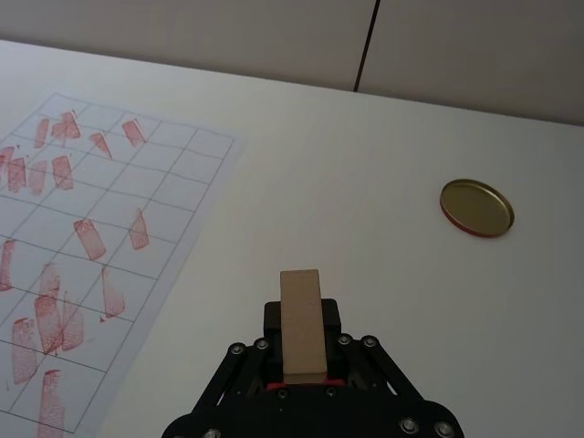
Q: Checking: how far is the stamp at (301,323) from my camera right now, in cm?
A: about 15.4 centimeters
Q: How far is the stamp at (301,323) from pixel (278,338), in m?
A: about 0.012 meters
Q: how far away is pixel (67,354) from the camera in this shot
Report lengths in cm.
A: about 21.8 centimeters
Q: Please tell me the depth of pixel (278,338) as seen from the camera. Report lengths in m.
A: about 0.154 meters
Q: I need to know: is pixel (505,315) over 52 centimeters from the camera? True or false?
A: false
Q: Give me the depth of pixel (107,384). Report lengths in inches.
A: about 8.3 inches
